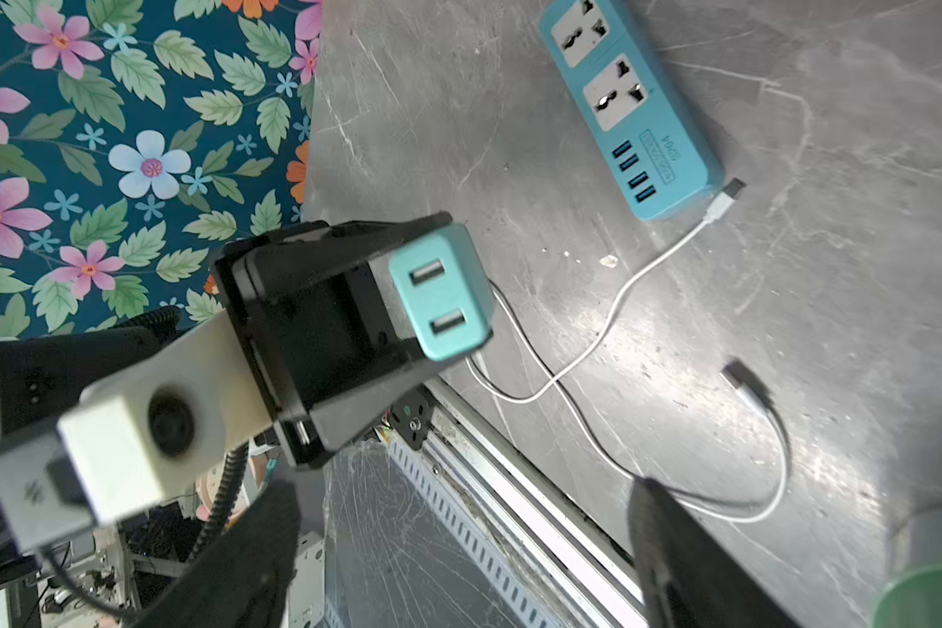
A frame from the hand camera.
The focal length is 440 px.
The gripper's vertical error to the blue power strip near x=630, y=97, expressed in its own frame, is 4.7 centimeters up.
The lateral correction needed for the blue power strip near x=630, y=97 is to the right.
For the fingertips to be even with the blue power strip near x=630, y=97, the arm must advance 22.8 centimeters.
